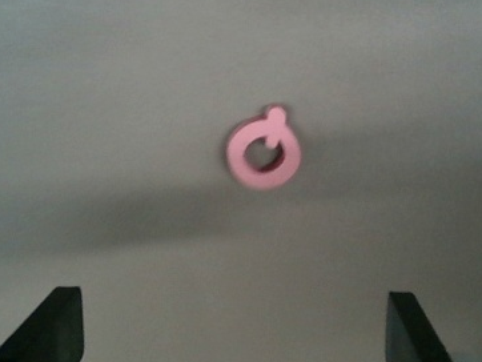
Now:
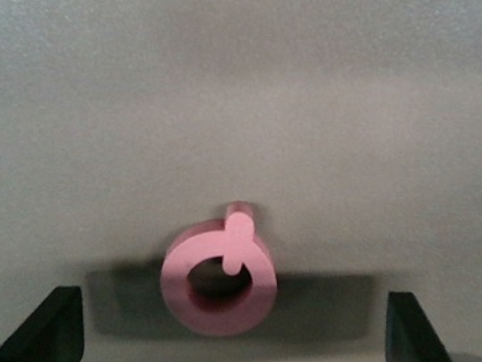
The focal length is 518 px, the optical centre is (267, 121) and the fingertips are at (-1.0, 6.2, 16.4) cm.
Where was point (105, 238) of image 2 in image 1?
[174, 135]
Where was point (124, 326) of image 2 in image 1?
[187, 198]
